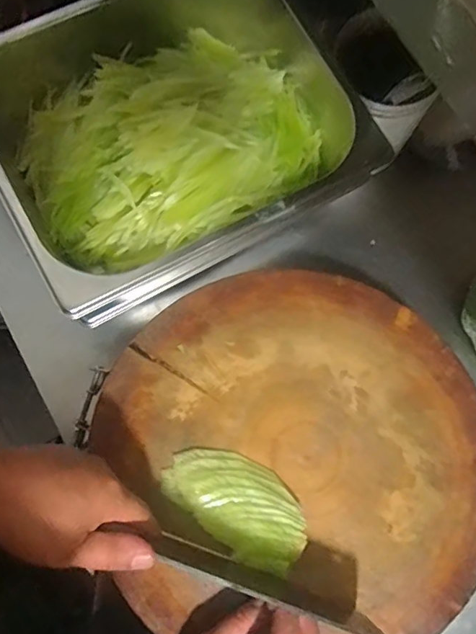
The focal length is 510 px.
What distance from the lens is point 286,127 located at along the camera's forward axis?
518 mm

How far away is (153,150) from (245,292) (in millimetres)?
158

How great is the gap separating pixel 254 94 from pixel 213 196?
0.415ft

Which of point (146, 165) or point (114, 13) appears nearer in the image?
point (146, 165)

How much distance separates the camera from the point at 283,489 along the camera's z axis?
0.446 meters

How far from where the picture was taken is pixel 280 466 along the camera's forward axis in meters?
0.467

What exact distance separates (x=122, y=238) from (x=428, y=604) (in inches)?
16.61

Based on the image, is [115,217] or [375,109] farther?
[375,109]

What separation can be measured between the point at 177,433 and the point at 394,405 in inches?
8.13

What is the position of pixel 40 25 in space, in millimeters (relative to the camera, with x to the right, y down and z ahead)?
(-177, -259, 458)

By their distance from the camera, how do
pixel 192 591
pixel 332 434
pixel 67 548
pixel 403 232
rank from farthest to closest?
pixel 403 232 → pixel 332 434 → pixel 192 591 → pixel 67 548

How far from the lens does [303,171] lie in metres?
0.519

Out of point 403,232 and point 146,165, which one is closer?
point 146,165

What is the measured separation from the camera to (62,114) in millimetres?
496

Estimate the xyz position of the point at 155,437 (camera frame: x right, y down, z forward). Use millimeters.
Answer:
(-77, 113, 466)

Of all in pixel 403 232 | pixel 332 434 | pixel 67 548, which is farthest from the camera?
pixel 403 232

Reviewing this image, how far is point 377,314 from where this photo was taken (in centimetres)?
51.2

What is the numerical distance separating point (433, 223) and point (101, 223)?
1.266 ft

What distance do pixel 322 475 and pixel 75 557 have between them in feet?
0.770

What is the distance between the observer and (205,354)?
492mm

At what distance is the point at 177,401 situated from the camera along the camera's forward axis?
0.478 m

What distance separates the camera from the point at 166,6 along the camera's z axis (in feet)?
1.677

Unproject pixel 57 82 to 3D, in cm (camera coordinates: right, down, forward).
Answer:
(-18.2, -23.5, 51.4)
